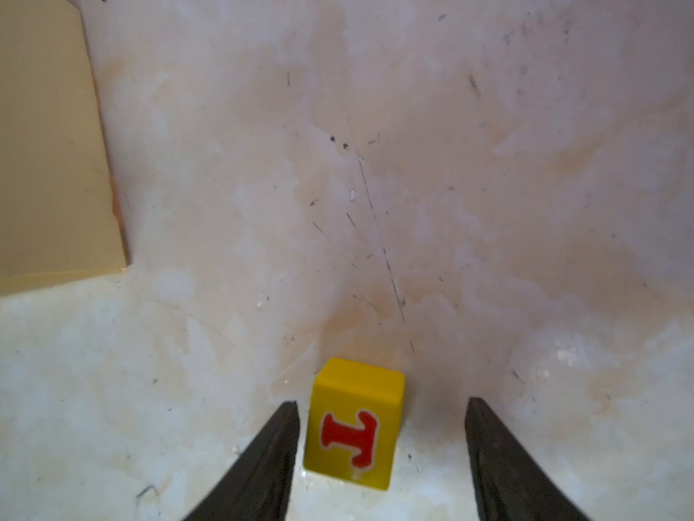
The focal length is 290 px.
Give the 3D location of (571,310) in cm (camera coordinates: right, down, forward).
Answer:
(7.6, 1.6, 9.1)

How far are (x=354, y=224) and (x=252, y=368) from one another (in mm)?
68

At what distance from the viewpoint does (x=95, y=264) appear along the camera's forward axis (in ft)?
0.39

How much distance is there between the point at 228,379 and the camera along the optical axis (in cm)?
12.5

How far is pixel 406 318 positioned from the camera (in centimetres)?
10.5

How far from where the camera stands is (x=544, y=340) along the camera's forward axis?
0.09 meters

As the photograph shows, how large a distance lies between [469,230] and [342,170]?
0.163 feet

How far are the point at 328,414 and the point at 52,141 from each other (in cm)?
12.8

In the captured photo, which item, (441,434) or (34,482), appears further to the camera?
(34,482)

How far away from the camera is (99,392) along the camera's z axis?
0.14 meters

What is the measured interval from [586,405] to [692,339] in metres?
0.04

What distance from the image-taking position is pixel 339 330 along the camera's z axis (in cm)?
11.2

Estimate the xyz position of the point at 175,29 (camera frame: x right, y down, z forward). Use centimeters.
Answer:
(-6.6, -8.4, 12.1)

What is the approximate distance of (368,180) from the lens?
10.5cm

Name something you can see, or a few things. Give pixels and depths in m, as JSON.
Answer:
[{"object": "red letter", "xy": [354, 437], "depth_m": 0.093}]

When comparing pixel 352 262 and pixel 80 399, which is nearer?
pixel 352 262

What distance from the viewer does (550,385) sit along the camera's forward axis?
9.4 centimetres

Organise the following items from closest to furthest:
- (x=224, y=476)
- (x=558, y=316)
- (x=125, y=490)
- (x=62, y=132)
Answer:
(x=224, y=476) < (x=558, y=316) < (x=62, y=132) < (x=125, y=490)
